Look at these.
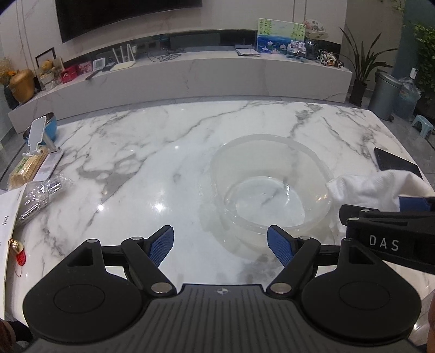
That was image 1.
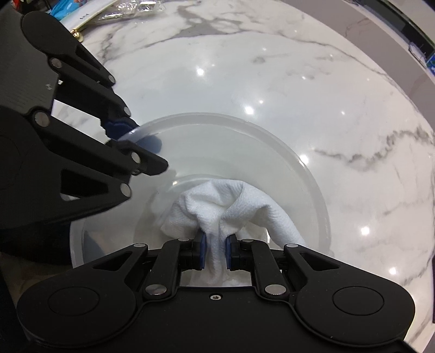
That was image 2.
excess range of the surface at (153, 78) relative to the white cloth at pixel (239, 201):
4.8 inches
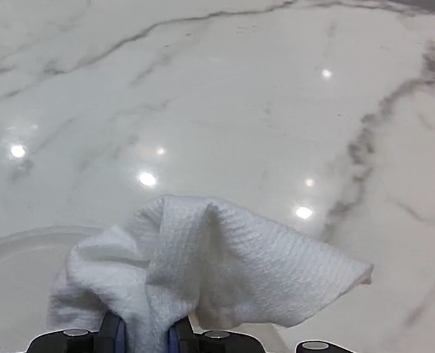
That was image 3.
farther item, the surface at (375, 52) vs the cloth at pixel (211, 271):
The surface at (375, 52)
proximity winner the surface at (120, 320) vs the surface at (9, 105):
The surface at (120, 320)
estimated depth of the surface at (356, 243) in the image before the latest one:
7.4 inches
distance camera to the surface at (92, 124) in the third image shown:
13.2 inches
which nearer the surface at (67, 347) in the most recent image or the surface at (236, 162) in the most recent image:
The surface at (67, 347) in the most recent image
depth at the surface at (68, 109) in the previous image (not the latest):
8.9 inches
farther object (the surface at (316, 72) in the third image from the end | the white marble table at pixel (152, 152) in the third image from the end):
The surface at (316, 72) in the third image from the end
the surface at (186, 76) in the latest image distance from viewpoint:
14.3 inches
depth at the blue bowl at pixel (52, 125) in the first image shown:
17.4 inches
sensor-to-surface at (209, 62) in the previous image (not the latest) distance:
10.0 inches
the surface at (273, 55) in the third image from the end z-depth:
53.6 inches
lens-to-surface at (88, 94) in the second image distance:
3.8 inches
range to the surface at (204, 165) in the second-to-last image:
8.1 inches
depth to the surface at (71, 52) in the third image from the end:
47.5 inches
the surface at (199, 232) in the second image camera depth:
4.8 inches
